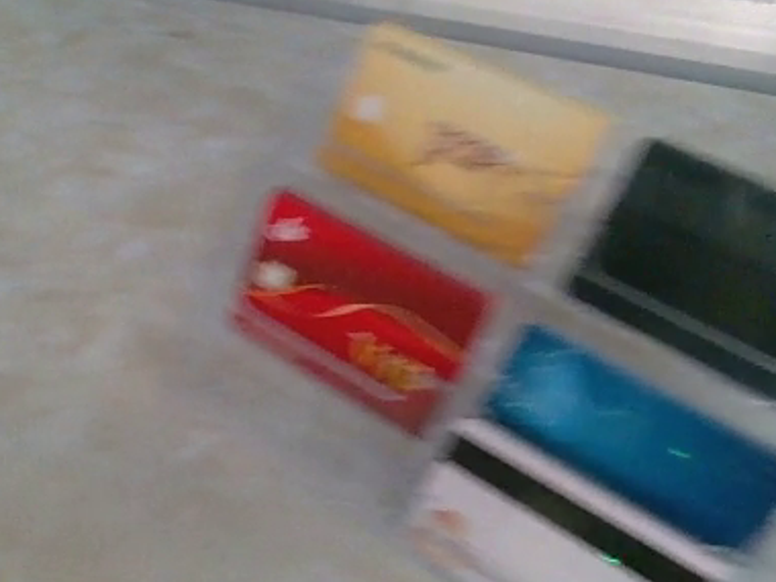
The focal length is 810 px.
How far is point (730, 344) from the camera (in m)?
0.231
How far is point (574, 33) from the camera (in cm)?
47.5
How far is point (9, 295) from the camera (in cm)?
34.0
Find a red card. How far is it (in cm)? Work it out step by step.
Pixel: (362, 315)
Edge pixels: (251, 257), (460, 369)
Size in the image = sqrt((460 - 251)^2 + (369 - 257)^2) = 237 px
True size ≈ 8.2 cm
Depth = focal length * true size / size in the image = 810 * 8.2 / 237 = 28.0 cm
